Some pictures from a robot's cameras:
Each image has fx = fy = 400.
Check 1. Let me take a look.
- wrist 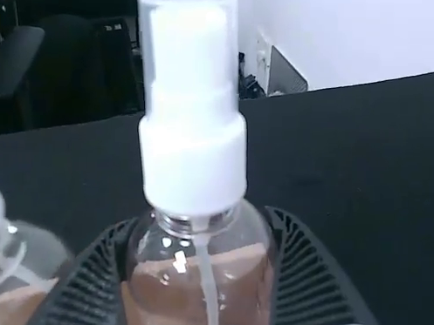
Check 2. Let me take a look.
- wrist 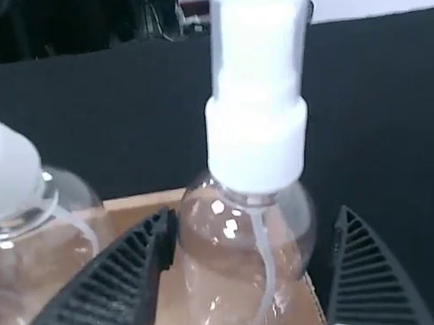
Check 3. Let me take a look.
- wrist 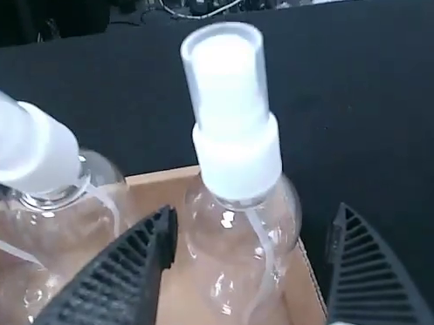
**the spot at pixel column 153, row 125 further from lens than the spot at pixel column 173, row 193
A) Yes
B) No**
A

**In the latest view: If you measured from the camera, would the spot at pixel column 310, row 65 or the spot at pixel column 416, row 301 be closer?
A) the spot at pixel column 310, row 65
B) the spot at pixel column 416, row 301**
B

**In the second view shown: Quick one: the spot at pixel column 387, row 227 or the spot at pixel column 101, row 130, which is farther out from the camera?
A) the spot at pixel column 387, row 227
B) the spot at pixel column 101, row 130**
B

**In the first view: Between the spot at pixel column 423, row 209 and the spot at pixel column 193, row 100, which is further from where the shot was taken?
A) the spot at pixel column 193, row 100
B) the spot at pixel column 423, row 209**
B

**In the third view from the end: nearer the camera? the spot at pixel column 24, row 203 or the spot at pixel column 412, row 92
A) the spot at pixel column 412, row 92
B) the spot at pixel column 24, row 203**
B

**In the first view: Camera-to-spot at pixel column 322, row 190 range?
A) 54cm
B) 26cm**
B

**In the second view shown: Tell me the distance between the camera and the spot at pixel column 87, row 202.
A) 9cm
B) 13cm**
B

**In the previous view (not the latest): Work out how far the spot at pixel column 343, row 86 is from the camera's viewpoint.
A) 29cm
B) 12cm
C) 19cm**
A

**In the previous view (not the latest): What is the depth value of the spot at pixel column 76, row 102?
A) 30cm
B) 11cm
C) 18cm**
A

